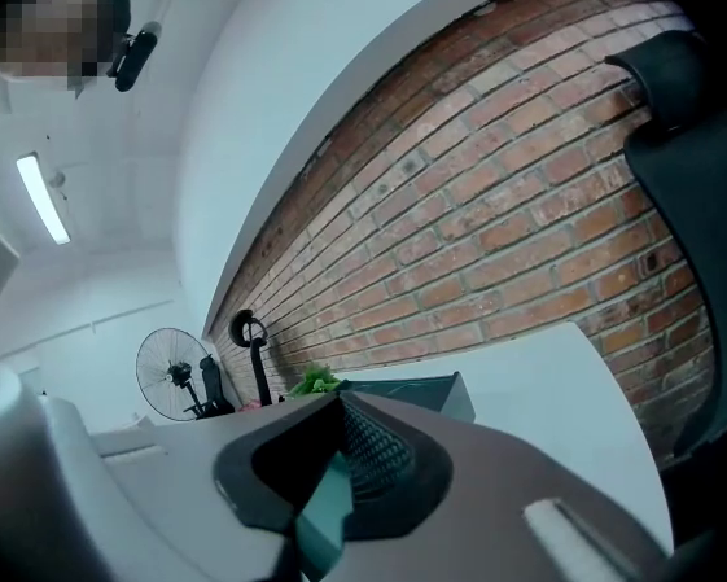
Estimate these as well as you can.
Give me the depth of the box @ (423,390). A rough figure will do. Approximately 24 centimeters.
Need depth of pixel (184,306) from the camera. A rough figure will do. Approximately 210 centimeters.
How long would a straight line from pixel (184,306) to the box @ (423,390) be? A rough figure will do. Approximately 316 centimeters.
What's the camera depth reading for pixel (401,252)? A rough figure will do. Approximately 48 centimeters.
For this image, determine the depth of pixel (369,410). A rough figure will do. Approximately 8 centimeters.
For this image, is the camera closer to pixel (293,188) or not, when compared with pixel (485,219)? No.
How far away does pixel (257,373) sit from the point where this was shot? A rough figure will do. Approximately 62 centimeters.
Find the distance between pixel (261,256) and the camera. A rough figure will do. Approximately 87 centimeters.
